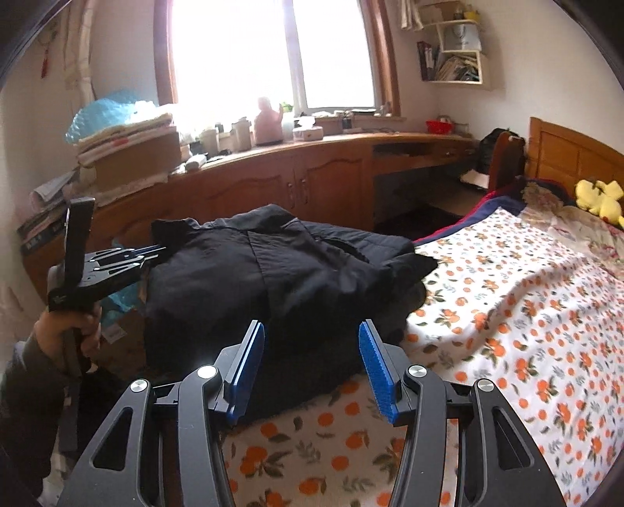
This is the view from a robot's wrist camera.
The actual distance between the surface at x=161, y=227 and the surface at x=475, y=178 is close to 1608 mm.
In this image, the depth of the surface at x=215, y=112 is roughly 953 mm.
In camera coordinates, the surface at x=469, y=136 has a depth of 1451 mm.
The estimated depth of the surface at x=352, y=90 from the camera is 1334 mm.
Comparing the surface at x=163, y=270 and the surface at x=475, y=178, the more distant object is the surface at x=475, y=178.
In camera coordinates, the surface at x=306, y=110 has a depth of 1253 mm.
